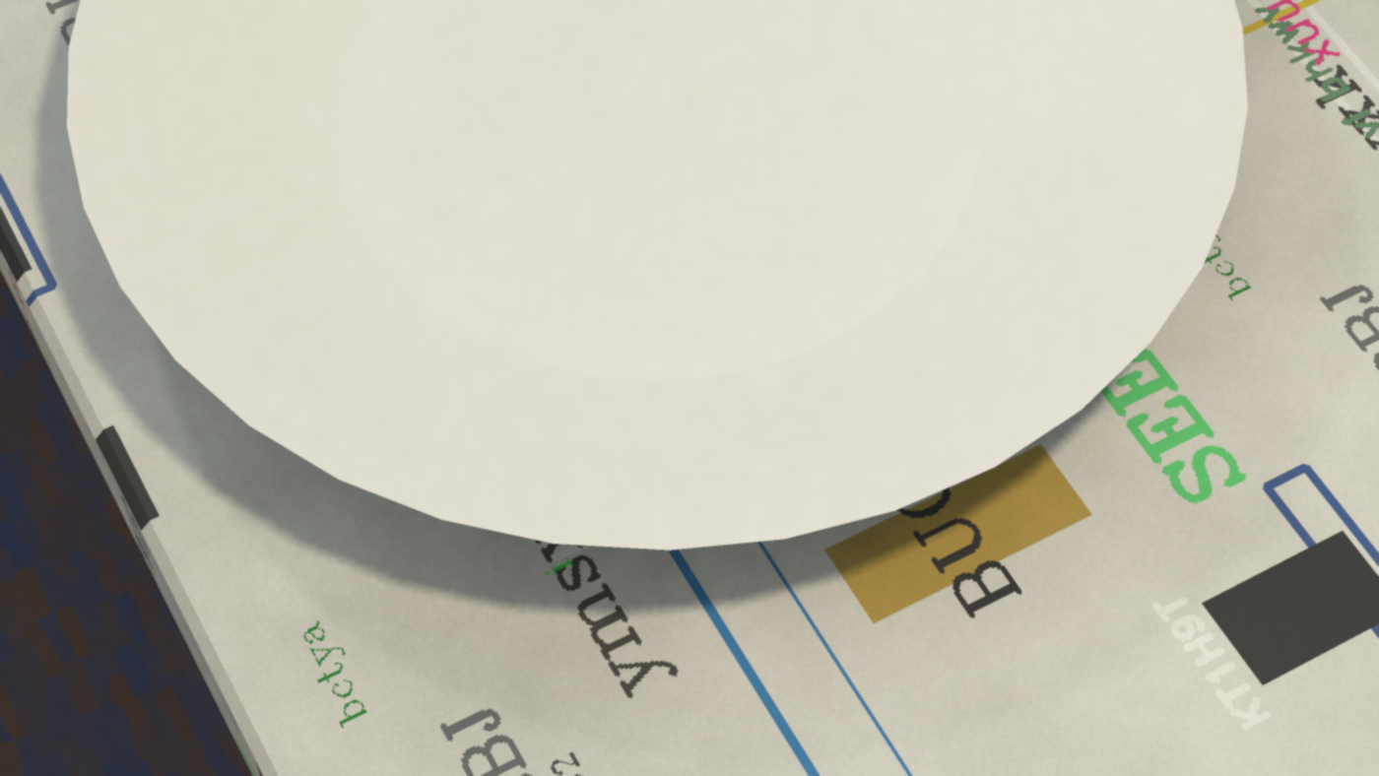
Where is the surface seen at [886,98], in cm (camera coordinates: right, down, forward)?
(3.8, -5.5, 49.9)

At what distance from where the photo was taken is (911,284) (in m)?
0.475

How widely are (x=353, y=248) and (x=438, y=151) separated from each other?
0.091 feet

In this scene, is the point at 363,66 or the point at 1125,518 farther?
the point at 363,66

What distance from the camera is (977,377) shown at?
450 millimetres

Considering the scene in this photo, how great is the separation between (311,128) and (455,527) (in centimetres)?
8.9

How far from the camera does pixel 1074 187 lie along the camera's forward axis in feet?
1.569

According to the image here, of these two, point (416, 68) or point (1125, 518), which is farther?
point (416, 68)

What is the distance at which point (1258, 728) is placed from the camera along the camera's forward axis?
0.432 meters

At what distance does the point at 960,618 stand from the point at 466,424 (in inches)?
3.57

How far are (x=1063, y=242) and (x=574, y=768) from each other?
13.1cm

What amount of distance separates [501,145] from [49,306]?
89 millimetres

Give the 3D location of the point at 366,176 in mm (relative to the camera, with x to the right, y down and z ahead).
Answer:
(-60, -40, 488)

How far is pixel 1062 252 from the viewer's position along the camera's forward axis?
18.44 inches

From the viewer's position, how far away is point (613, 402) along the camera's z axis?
0.458 m

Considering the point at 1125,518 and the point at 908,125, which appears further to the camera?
the point at 908,125

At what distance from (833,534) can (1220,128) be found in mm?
102

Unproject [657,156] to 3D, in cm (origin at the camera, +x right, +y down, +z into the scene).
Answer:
(-0.6, -4.4, 49.1)

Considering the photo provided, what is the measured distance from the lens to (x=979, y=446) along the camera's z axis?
0.433 metres

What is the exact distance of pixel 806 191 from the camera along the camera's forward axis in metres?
0.487

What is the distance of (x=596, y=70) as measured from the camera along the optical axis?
0.502 metres
